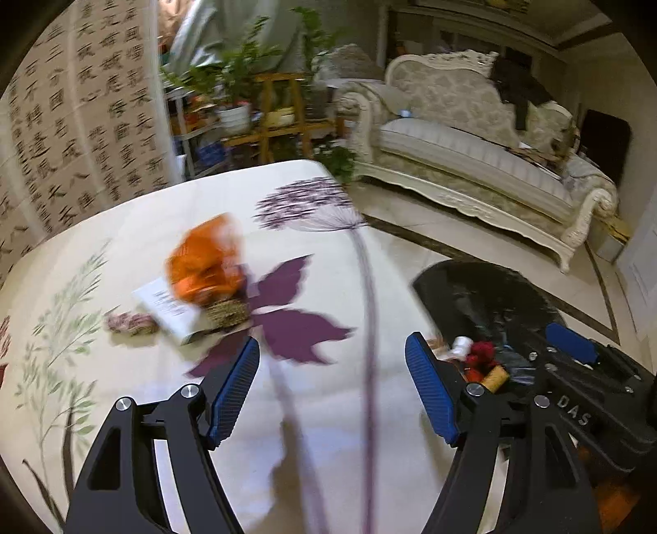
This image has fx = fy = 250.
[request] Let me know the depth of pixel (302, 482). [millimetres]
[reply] Approximately 99 millimeters
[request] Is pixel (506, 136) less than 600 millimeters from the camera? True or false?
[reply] False
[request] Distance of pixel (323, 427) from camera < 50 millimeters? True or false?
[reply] False
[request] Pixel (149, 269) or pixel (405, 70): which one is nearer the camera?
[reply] Pixel (149, 269)
